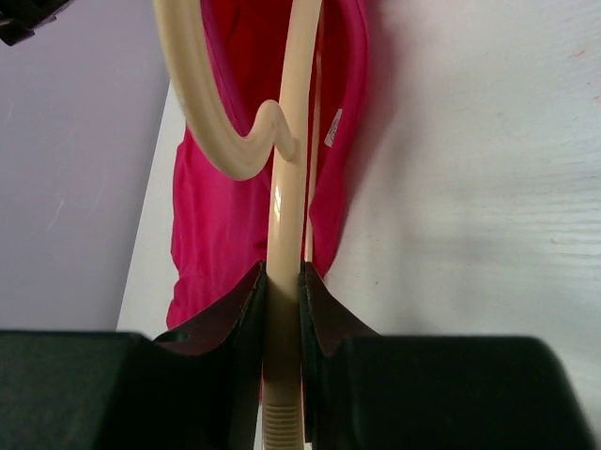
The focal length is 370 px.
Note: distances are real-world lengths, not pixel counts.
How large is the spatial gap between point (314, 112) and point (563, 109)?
14.0cm

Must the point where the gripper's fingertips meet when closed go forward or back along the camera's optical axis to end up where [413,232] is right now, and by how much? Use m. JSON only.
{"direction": "forward", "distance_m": 0.034}

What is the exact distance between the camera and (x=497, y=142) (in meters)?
0.157

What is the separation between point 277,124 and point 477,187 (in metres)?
0.098

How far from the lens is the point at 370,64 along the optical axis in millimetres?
236

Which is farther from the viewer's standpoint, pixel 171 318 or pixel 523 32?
pixel 171 318

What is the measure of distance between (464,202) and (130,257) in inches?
27.79

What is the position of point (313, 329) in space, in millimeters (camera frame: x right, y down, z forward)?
(3, 22, 82)

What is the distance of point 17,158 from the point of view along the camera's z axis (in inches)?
24.63

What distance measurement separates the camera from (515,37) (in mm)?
160

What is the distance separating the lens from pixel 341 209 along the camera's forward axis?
22.3cm

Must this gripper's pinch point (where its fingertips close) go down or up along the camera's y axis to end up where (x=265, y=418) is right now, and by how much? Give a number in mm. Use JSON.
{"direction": "down", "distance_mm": 42}

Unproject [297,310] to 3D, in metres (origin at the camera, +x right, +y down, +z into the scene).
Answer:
(-0.001, 0.026, 0.121)

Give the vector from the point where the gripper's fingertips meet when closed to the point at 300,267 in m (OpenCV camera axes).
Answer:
(0.006, -0.004, -0.020)

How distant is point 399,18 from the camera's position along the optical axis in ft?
0.731

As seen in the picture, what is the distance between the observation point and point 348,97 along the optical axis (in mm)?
207

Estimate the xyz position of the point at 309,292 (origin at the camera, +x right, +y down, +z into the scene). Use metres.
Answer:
(0.003, 0.018, 0.107)

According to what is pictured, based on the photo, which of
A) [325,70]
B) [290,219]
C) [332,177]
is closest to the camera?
[290,219]

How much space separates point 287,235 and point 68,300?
27.72 inches

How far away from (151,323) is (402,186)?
440 millimetres

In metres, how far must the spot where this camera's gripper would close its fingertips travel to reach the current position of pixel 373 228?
0.076

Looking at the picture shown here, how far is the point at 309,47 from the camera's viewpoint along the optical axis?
0.487ft

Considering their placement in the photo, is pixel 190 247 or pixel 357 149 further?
pixel 190 247

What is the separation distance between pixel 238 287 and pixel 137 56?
0.785m

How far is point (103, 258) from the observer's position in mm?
706

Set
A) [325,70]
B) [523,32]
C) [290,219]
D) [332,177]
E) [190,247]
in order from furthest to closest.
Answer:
[190,247] → [325,70] → [332,177] → [523,32] → [290,219]

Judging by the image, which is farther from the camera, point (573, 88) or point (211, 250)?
point (211, 250)
